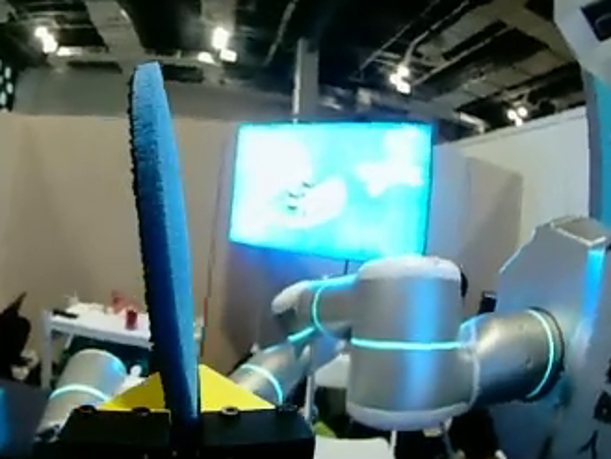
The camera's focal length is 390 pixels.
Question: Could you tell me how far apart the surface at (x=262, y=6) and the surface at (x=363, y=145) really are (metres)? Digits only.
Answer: 4.39

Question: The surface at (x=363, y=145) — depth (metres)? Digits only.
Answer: 1.83

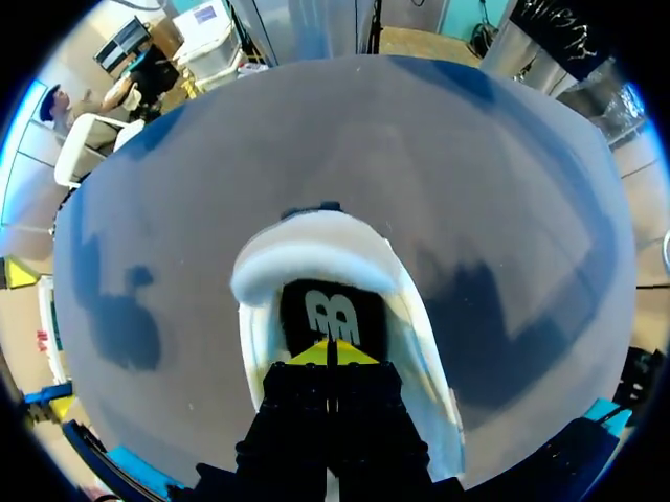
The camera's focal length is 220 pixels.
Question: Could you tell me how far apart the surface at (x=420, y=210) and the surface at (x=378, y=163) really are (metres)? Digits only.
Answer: 0.05

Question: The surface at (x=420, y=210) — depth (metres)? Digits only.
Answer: 0.17

